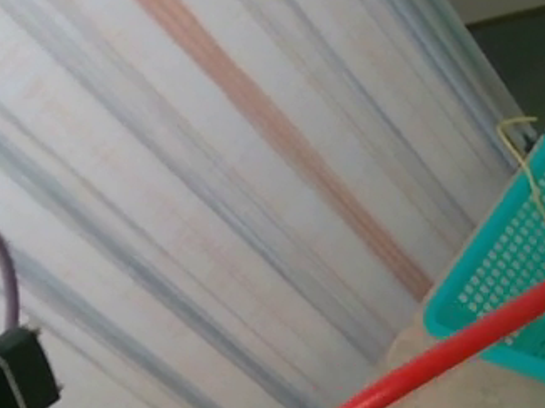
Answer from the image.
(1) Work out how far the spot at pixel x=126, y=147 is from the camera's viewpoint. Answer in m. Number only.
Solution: 0.699
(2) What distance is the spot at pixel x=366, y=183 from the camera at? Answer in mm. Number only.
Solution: 835
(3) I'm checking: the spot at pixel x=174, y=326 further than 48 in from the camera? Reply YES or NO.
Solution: NO.
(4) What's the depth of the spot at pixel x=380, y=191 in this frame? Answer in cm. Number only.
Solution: 84.3
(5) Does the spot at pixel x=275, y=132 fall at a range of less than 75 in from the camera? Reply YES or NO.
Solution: YES.
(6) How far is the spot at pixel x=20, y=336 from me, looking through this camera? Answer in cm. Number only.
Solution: 16.2
